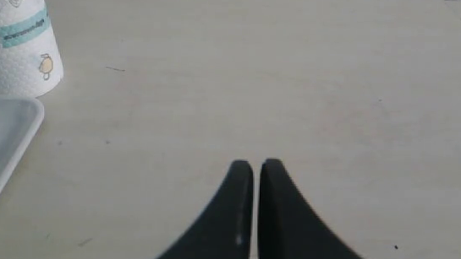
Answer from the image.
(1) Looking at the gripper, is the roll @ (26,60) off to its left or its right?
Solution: Left.
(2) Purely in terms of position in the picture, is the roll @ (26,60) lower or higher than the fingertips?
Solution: Higher.
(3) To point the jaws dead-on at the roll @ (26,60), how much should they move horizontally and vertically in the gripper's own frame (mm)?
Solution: Left: 215 mm and down: 50 mm.
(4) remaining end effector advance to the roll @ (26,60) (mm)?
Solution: 275 mm.
